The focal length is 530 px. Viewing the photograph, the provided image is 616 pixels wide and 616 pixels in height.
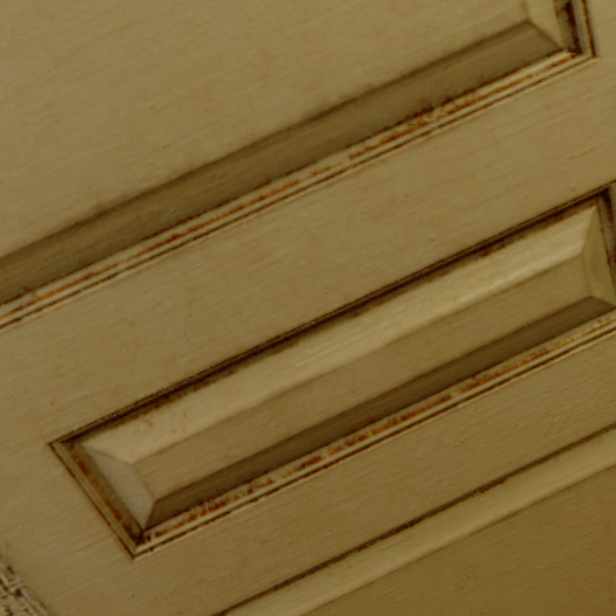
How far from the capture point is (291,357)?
72 centimetres

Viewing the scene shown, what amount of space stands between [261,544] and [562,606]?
0.57 metres

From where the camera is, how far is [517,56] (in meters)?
0.66

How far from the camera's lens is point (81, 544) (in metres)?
0.73

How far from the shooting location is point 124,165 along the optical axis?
0.62m

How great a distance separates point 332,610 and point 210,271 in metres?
0.58

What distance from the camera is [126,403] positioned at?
2.25ft

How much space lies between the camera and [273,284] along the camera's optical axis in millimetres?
674

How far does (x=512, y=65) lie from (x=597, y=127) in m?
0.14

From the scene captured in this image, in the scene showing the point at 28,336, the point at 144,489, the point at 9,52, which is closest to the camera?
the point at 9,52

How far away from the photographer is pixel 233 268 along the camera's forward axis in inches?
26.1

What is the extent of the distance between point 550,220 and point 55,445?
0.73 meters

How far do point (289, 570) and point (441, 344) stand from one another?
1.37ft

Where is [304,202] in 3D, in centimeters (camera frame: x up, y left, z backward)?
(13, 0, -65)

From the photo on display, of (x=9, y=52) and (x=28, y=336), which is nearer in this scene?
(x=9, y=52)

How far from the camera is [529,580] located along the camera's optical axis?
86cm

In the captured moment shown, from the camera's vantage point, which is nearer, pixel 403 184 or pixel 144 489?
pixel 403 184

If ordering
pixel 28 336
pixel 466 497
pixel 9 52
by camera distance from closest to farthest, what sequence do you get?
pixel 9 52, pixel 28 336, pixel 466 497

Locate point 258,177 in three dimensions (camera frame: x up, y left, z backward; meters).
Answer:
(0.15, 0.06, -0.66)

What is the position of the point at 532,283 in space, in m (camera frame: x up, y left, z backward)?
(0.03, -0.31, -0.72)

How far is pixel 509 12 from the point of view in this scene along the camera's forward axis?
0.63 metres

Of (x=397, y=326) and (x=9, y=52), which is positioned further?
(x=397, y=326)

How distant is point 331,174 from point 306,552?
1.81 feet
